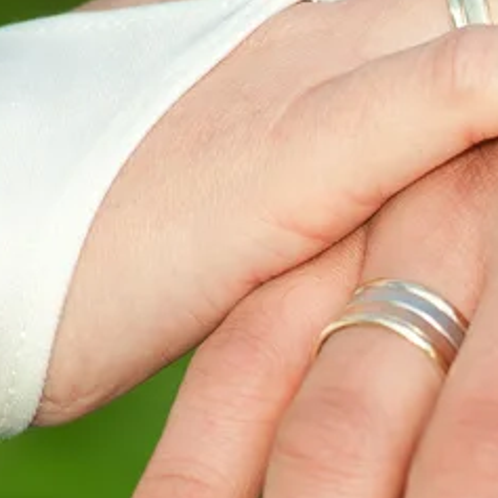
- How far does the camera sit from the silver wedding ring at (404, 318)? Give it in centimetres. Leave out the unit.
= 42.1
